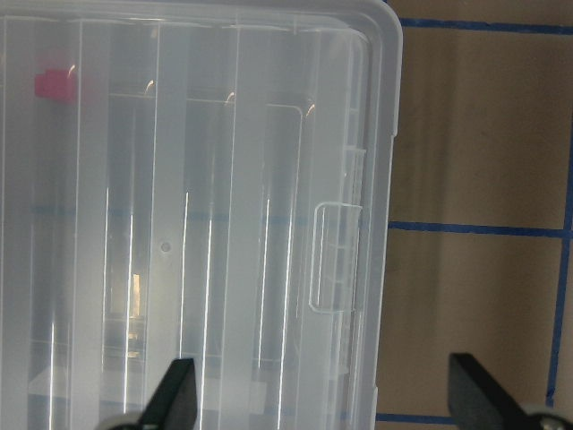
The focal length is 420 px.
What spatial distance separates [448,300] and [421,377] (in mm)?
102

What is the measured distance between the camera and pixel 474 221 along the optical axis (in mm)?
499

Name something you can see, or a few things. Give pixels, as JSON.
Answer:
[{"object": "red block", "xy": [53, 86]}]

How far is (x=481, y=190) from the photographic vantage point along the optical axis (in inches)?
19.53

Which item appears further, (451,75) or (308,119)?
(451,75)

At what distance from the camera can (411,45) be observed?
0.48 metres

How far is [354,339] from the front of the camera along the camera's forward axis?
0.34 meters

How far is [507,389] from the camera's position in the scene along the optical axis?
0.51 m

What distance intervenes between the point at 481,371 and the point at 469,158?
412mm

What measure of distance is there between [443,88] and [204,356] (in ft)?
1.30

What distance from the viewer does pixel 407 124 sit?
1.612 ft

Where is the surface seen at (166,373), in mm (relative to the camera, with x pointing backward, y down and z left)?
(-132, 50, 38)

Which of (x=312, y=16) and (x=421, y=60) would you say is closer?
(x=312, y=16)

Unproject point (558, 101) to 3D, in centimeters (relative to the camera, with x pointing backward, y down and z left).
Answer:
(-48.7, -13.3, -31.7)

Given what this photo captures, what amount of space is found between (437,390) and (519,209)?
24.2cm

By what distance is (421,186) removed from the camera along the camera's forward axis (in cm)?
49.6

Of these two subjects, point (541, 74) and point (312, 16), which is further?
point (541, 74)

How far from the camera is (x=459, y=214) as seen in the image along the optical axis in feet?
1.63
